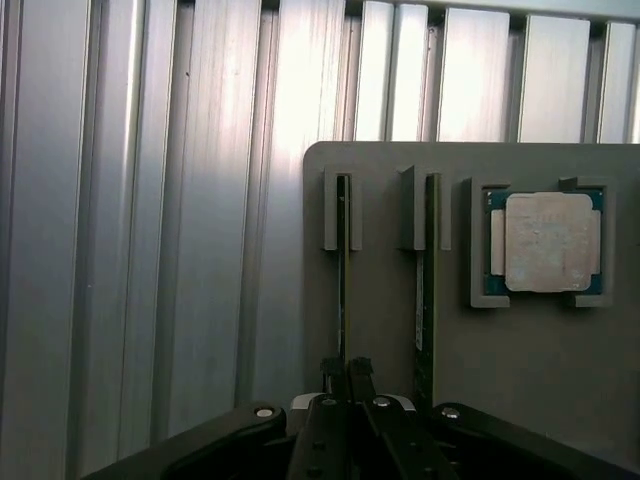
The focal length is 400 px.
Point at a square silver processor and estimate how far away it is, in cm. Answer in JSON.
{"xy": [550, 229], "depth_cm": 16.9}
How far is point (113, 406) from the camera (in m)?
0.19
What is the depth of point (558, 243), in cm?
16.9
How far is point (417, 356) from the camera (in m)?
0.18
